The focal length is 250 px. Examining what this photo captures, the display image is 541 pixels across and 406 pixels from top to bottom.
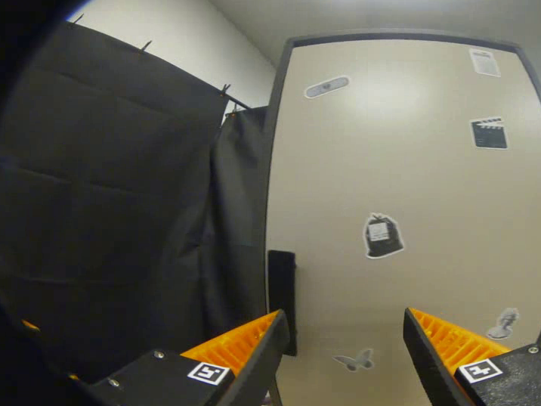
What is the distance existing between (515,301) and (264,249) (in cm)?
29.4

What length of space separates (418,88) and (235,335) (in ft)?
1.050

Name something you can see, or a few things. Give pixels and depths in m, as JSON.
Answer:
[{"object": "shut cabinet door", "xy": [412, 176], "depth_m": 0.210}]

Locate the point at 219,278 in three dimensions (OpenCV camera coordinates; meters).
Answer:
(-0.211, 0.319, 0.881)

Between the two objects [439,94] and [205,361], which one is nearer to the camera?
[205,361]

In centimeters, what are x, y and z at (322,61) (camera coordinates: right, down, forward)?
(5.6, -22.5, 28.2)

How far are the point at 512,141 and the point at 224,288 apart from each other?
95.5cm

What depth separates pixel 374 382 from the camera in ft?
0.629

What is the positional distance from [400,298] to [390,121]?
21.7cm

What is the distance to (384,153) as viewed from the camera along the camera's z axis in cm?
22.6

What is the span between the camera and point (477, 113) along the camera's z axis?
180mm

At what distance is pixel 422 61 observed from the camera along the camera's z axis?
215 mm

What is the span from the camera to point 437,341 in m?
0.081

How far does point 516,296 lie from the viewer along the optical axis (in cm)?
13.4

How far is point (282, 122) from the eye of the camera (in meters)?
0.289

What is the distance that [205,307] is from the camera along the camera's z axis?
85.0cm

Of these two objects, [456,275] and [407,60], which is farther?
[407,60]

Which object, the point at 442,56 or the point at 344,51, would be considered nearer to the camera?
the point at 442,56
